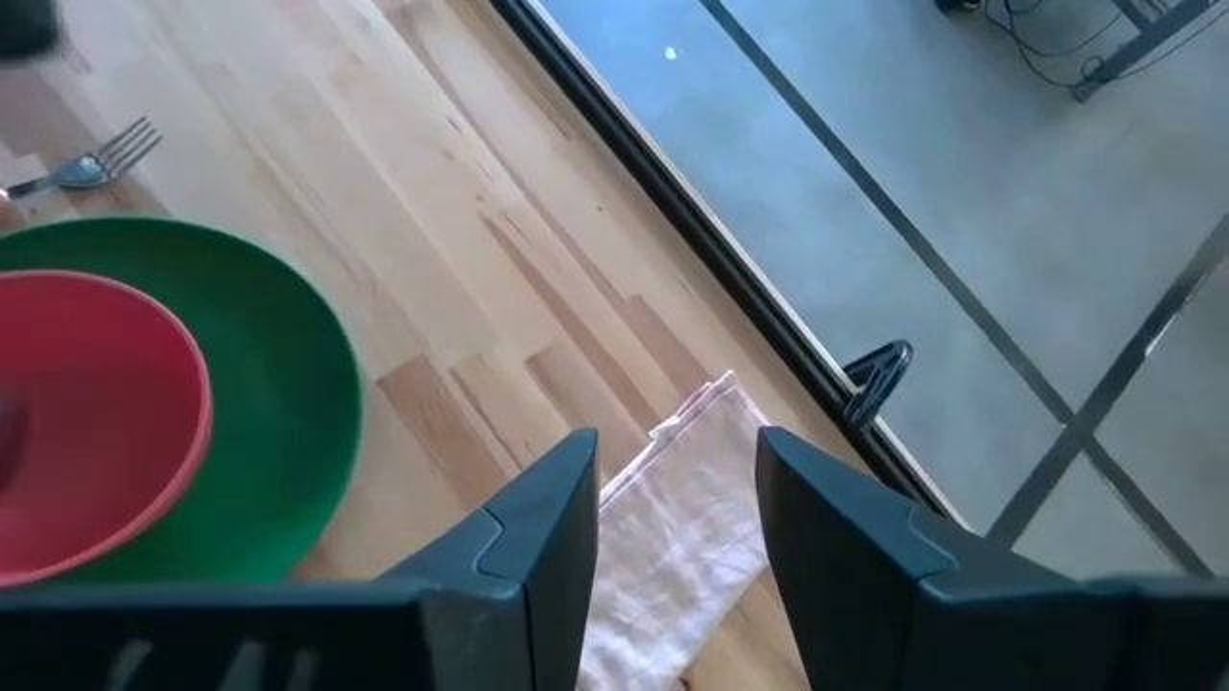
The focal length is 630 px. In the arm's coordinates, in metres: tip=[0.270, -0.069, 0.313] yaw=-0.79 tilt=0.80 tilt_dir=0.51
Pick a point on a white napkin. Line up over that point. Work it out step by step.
White napkin: pixel (680, 540)
Where the gripper would land: (505, 569)
Error right in the image ≈ 0.121 m
Error up in the image ≈ 0.022 m
Image right, in the arm's axes = (cos(yaw), sin(yaw)) = (cos(-0.79), sin(-0.79)) = (0.704, -0.710)
Image up, in the arm's axes = (-sin(yaw), cos(yaw)) = (0.710, 0.704)
Move = error right × image right + error up × image up = 0.121 × (0.704, -0.710) + 0.022 × (0.710, 0.704) = (0.101, -0.070) m
New position = tip + move = (0.270, -0.069) + (0.101, -0.070) = (0.371, -0.139) m
Length of the move = √(0.101² + (-0.070)²) = 0.123 m
Lined up before the move (within 0.02 m)? 0.123 ≥ 0.02, so no
